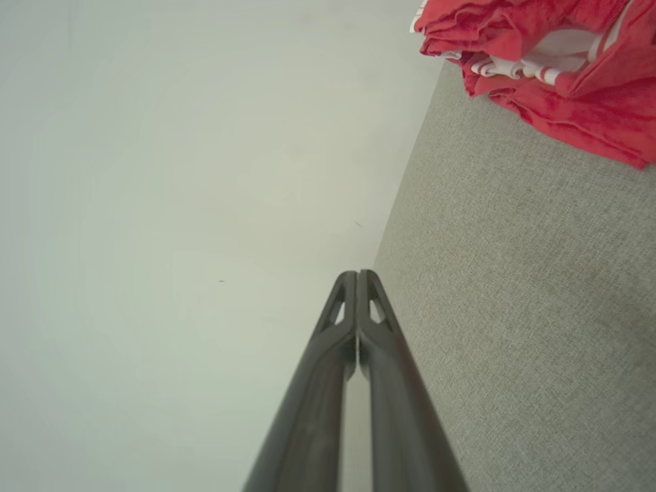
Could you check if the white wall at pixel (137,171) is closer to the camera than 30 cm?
no
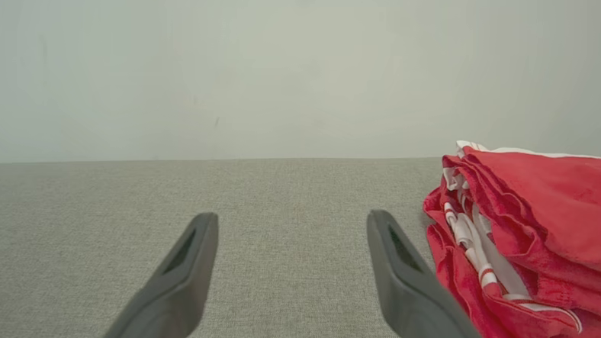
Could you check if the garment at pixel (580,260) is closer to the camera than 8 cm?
no
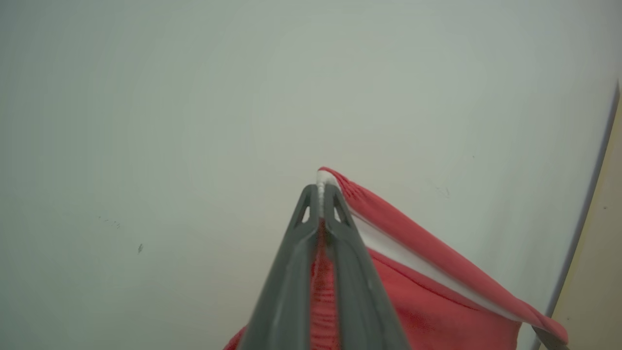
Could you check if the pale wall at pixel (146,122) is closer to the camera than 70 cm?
yes
